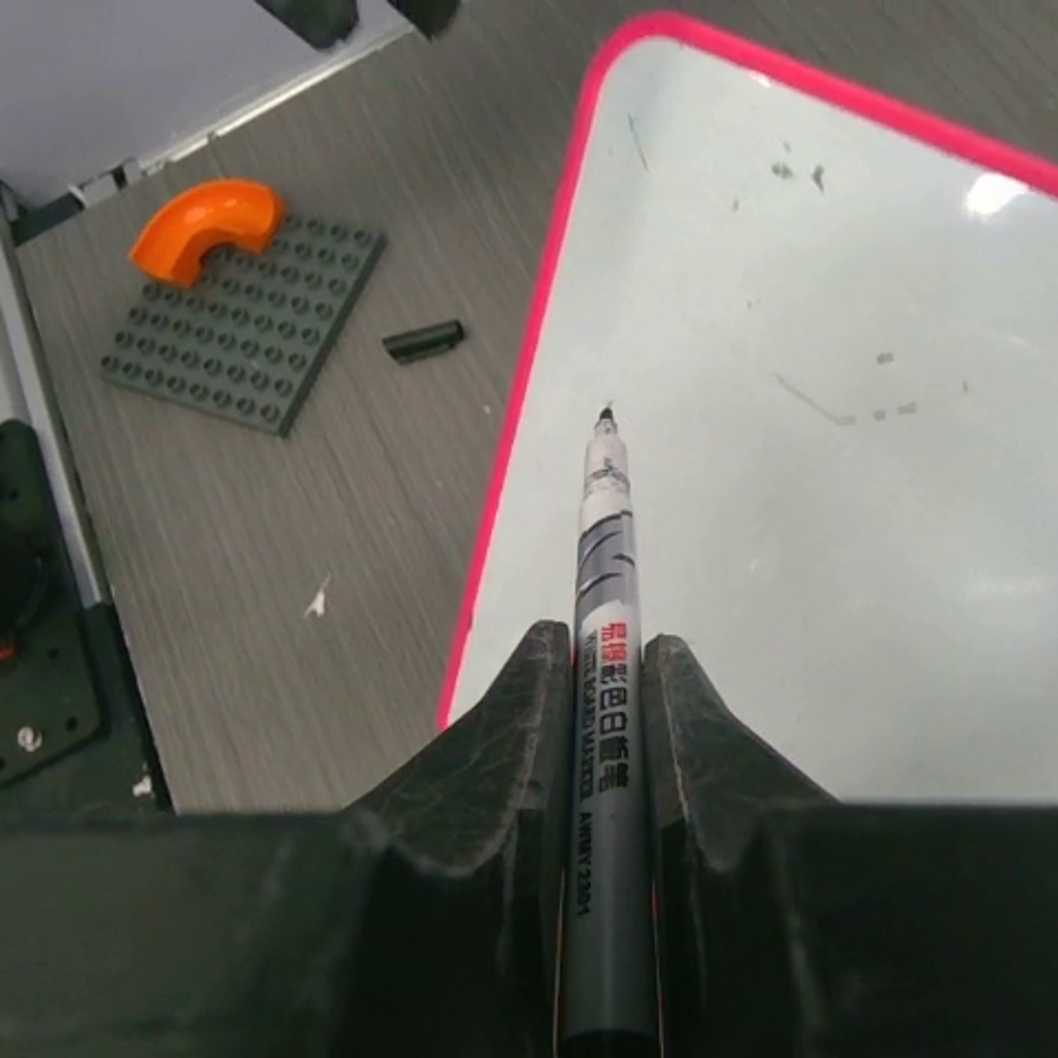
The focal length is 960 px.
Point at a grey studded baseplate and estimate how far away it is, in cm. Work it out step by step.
Position in the image: (223, 342)
Edge pixels: (189, 407), (288, 217)
Apparent size = sqrt((288 - 189)^2 + (407 - 217)^2) = 214 px
Actual size: about 12.3 cm
Depth = focal length * actual size / apparent size = 960 * 12.3 / 214 = 55.2 cm
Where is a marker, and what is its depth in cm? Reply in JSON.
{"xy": [605, 1019], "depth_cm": 8.5}
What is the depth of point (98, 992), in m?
0.031
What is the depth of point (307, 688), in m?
0.452
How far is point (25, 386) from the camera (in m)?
0.546
